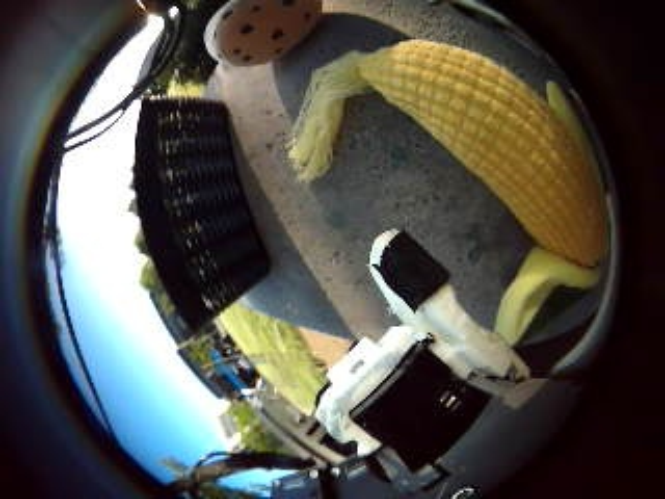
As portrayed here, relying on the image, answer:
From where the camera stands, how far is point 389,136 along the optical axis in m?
0.090

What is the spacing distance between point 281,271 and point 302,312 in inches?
3.31

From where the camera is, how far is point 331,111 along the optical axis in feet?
0.291

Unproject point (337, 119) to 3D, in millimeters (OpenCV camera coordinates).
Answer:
(5, -91, 95)

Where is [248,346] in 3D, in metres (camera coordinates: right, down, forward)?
(-2.203, 2.687, 3.445)

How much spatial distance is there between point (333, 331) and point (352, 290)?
0.109 metres

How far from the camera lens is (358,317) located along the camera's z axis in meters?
0.182

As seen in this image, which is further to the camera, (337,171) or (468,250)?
(337,171)

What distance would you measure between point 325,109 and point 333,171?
5.0 cm

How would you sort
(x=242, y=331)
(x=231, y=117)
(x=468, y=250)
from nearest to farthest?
(x=468, y=250) < (x=231, y=117) < (x=242, y=331)

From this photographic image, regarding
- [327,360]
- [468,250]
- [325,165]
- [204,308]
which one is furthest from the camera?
[327,360]

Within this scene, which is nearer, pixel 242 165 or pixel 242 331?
pixel 242 165

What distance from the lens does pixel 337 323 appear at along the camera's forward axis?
21.2 cm

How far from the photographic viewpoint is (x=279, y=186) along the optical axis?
16.2 centimetres

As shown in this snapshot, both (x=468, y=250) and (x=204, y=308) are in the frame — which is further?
(x=204, y=308)

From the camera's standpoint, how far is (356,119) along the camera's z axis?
96mm

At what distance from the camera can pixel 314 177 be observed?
0.133m

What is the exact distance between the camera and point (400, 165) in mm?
95

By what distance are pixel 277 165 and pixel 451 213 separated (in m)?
0.165

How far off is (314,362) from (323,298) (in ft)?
6.880

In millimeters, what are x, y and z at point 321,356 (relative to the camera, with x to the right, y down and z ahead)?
(-115, 1277, 1577)

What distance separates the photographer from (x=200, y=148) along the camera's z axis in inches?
5.67

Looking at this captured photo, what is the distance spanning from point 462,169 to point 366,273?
116mm
